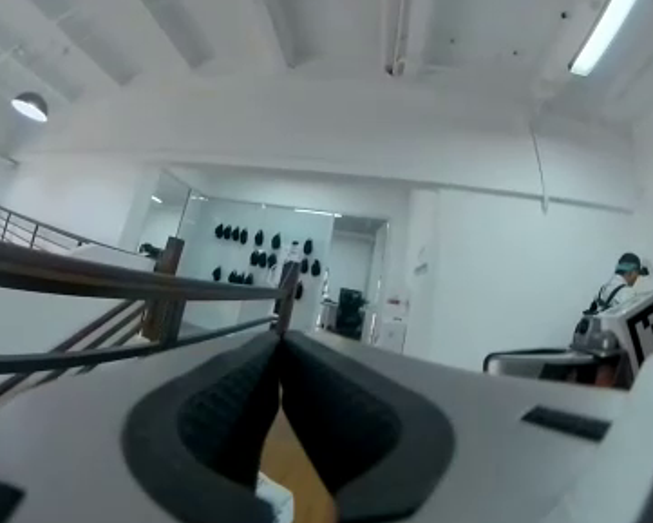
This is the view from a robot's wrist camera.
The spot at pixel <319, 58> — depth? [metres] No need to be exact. 2.63 m.
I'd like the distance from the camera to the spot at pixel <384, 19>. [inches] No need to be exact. 71 in.
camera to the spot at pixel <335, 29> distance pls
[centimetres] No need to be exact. 220 cm.
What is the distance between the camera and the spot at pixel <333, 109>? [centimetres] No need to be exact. 257 cm.
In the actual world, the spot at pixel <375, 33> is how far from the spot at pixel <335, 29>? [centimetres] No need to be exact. 43 cm.
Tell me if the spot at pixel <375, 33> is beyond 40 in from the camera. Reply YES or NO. YES.
